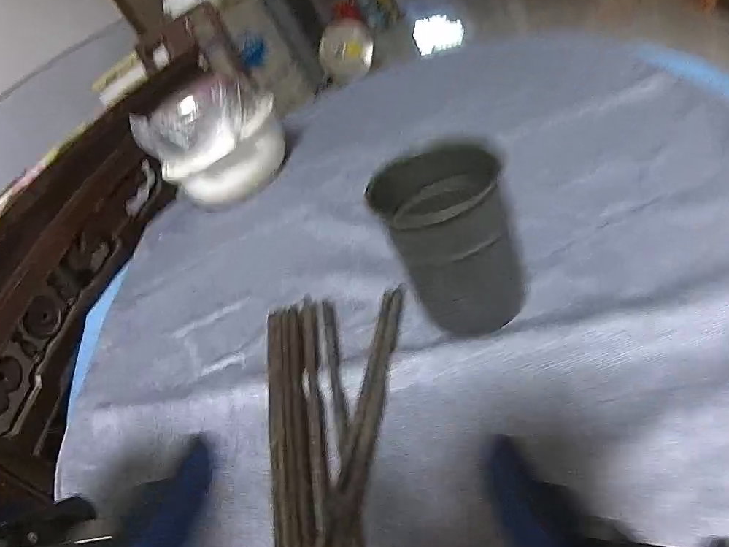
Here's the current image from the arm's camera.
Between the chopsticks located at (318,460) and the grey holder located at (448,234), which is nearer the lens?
the grey holder
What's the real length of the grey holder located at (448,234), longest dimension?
12.2 centimeters
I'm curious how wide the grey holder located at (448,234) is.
6.9 centimeters
